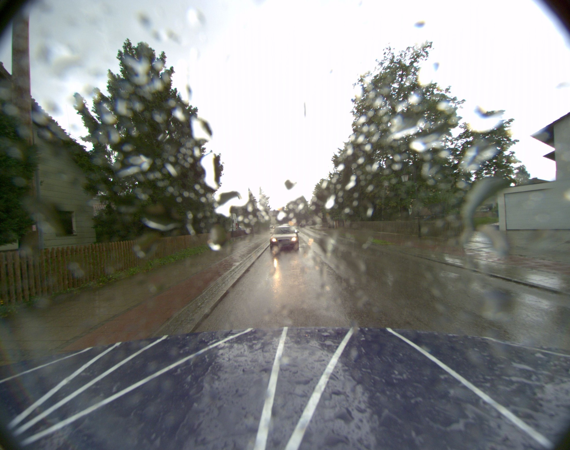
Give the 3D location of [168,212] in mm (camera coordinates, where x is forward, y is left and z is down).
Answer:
(9239, 5426, -696)

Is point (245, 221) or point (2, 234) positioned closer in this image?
point (2, 234)

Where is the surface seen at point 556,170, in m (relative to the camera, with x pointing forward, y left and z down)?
(14.04, -18.94, -4.00)

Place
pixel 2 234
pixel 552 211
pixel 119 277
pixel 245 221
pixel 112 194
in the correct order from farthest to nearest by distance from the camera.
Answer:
pixel 245 221
pixel 552 211
pixel 112 194
pixel 119 277
pixel 2 234

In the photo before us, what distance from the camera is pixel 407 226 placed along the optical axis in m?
14.5

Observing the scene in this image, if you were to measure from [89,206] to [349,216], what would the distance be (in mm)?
25527

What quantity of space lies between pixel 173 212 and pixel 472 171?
1953 cm

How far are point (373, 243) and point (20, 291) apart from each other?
13476 millimetres

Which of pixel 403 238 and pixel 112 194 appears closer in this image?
pixel 112 194

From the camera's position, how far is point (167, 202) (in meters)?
8.92

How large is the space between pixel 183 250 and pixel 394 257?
9.67 metres

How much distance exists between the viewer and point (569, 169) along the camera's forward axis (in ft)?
44.5

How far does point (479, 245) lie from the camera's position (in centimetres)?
925

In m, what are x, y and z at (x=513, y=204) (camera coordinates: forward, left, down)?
(11.89, -13.52, -1.34)

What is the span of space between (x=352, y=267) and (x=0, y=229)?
335 inches

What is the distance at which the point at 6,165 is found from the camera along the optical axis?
3467mm

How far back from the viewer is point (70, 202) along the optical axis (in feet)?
31.1

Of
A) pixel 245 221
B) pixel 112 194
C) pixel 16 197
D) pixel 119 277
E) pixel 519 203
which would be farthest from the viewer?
pixel 245 221

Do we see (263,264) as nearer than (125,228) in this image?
Yes

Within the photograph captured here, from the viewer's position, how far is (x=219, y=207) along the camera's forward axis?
52.4 ft

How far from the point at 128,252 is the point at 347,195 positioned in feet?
72.0

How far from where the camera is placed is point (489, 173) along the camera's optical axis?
14.3 metres

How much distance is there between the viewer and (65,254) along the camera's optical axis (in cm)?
454
